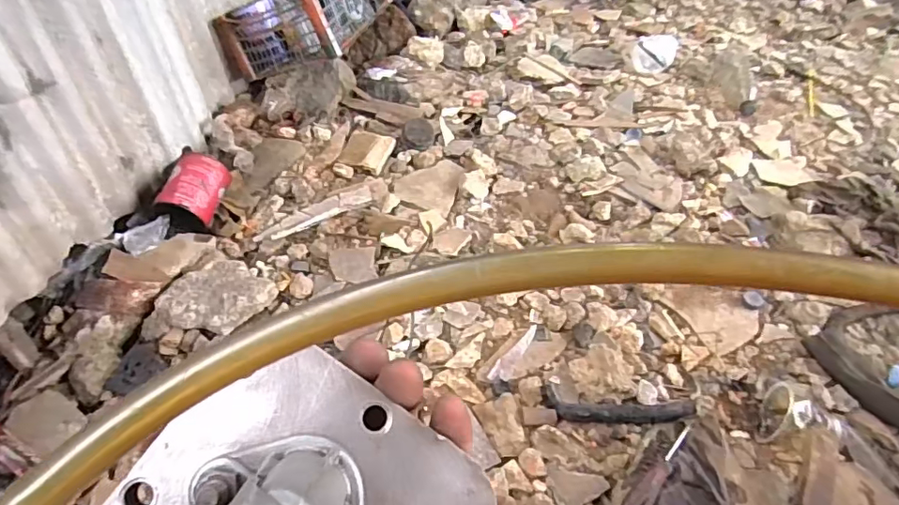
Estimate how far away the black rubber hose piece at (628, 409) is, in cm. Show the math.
Opposite edges: (543, 398), (696, 413)
Actual span ≈ 22.0 cm
Span in the image = sqrt((696 - 543)^2 + (413 - 398)^2) = 154 px
Focal length ≈ 540 px
Distance = focal length * actual span / span in the image = 540 * 22.0 / 154 = 77.1 cm
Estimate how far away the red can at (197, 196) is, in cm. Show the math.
Opposite edges: (213, 157), (176, 231)
Actual span ≈ 15.9 cm
Span in the image = sqrt((213 - 176)^2 + (231 - 157)^2) = 83 px
Distance = focal length * actual span / span in the image = 540 * 15.9 / 83 = 103.4 cm
